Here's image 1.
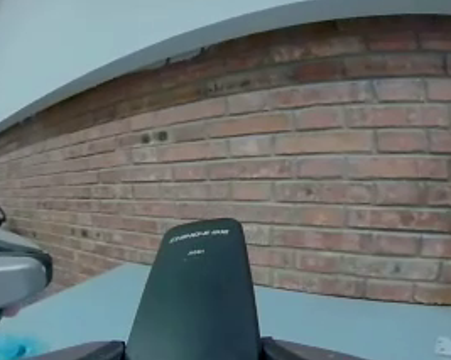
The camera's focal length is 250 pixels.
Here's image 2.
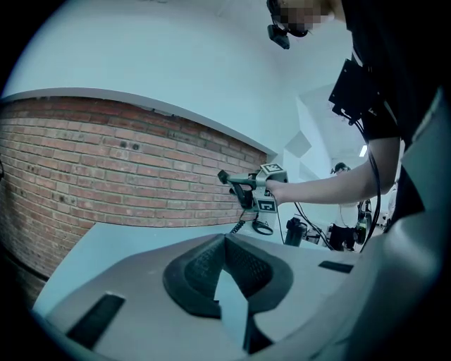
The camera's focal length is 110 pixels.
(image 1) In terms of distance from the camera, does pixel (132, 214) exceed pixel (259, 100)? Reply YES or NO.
YES
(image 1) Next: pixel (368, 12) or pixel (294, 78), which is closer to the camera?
Pixel (368, 12) is closest.
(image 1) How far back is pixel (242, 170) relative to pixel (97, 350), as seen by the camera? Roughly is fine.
Around 62 centimeters, I think.
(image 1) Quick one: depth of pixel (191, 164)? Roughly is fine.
Roughly 76 centimeters from the viewpoint.
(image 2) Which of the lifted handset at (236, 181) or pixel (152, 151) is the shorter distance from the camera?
The lifted handset at (236, 181), by the look of it.
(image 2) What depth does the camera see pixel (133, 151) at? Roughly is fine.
Roughly 46 centimeters.
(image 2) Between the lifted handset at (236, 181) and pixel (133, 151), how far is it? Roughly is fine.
57 centimeters or so.
